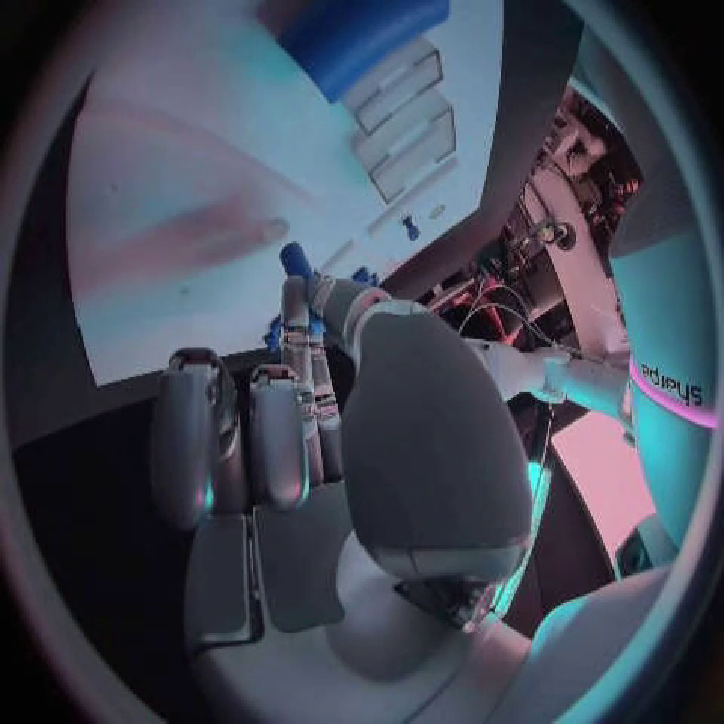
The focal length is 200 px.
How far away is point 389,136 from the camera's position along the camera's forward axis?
9.5cm

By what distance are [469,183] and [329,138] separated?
8.10 inches

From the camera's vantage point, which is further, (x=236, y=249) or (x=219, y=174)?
(x=236, y=249)

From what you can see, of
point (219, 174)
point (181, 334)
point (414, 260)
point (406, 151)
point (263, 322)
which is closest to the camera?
point (219, 174)

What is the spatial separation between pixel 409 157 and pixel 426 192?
0.245 ft

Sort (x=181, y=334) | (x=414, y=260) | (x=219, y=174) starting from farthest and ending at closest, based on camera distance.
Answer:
(x=414, y=260), (x=181, y=334), (x=219, y=174)

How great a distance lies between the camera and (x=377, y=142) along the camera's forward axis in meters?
0.097

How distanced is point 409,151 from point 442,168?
74 mm

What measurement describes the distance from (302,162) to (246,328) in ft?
0.602

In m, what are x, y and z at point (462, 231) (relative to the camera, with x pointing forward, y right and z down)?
(0.343, 0.207, -0.203)

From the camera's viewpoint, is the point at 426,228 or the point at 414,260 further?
the point at 414,260

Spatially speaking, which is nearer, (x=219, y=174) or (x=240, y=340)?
(x=219, y=174)

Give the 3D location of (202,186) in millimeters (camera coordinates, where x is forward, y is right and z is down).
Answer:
(73, -82, -73)

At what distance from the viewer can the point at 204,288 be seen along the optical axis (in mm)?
133

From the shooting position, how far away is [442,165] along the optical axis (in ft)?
0.493

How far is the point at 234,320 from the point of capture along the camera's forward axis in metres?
0.201

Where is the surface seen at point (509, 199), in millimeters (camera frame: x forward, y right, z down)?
(305, 315, -267)

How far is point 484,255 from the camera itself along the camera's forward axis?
607mm

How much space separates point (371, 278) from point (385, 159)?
0.593 ft

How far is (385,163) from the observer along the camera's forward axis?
111mm

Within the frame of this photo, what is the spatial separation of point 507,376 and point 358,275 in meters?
0.354

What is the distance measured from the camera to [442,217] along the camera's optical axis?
25.0 cm

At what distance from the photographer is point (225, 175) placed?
7.8 centimetres
